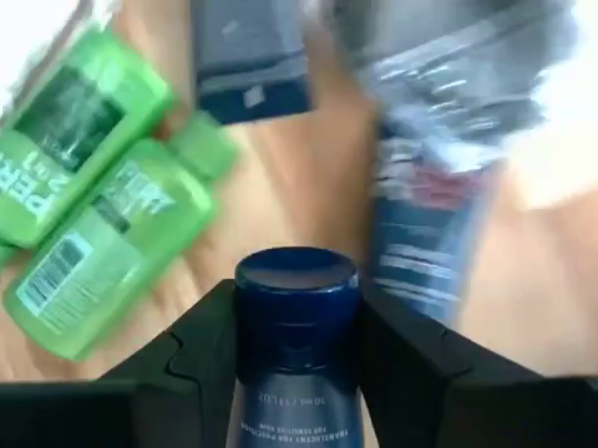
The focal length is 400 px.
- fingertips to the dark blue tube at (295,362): 2.6cm
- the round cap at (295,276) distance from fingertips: 2.1cm
